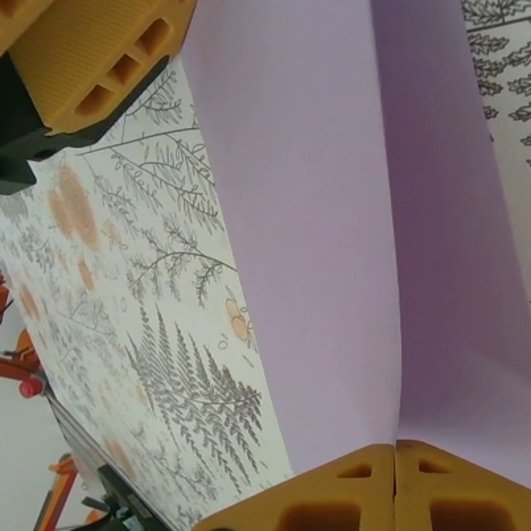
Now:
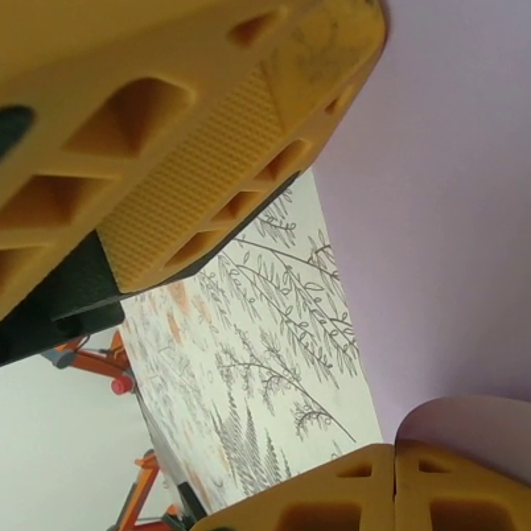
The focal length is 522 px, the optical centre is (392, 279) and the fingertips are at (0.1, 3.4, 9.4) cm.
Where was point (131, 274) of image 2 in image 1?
[50, 109]
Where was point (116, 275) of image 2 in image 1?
[38, 107]
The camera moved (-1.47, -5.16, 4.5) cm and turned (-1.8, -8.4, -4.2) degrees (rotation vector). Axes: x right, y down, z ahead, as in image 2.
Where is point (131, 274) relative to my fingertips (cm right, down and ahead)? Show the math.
Match in image 1: (50, 109)
Lens distortion: small
With the camera's turn undone = (50, 109) rotated by (1.8, 8.4, 4.2) degrees = (160, 84)
Disparity in y = 84 - 274 = -190 px
Pixels from centre = 84 - 279 = -195 px
Depth = (focal length · move down - pixels from centre · move ahead) / disparity = (522 · (-5.16) - (-195) · 4.5) / (-190) = (-2693.52 - (-877.5)) / (-190) = -1816.02 / (-190) = 9.6 cm
Right of the camera = (x - centre x) · depth / focal length = (131 - 392) · 9.6 / 522 = -4.8 cm
Down from the camera = (y - centre y) · depth / focal length = (274 - 279) · 9.6 / 522 = -0.1 cm
Offset = (right, down, depth) - fingertips = (-4.8, -0.1, 9.6) - (0.1, 3.4, 9.4) = (-4.9, -3.5, 0.2) cm
Between the fingers? no
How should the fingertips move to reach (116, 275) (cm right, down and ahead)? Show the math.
Match in image 1: (38, 107)
Lens distortion: small
With the camera's turn undone = (38, 107) rotated by (1.8, 8.4, 4.2) degrees = (150, 82)
Disparity in y = 82 - 275 = -193 px
Pixels from centre = 82 - 279 = -197 px
Depth = (focal length · move down - pixels from centre · move ahead) / disparity = (522 · (-5.16) - (-197) · 4.5) / (-193) = (-2693.52 - (-886.5)) / (-193) = -1807.02 / (-193) = 9.4 cm
Right of the camera = (x - centre x) · depth / focal length = (116 - 392) · 9.4 / 522 = -5.0 cm
Down from the camera = (y - centre y) · depth / focal length = (275 - 279) · 9.4 / 522 = -0.1 cm
Offset = (right, down, depth) - fingertips = (-5.0, -0.1, 9.4) - (0.1, 3.4, 9.4) = (-5.1, -3.5, 0.0) cm
Between the fingers? no
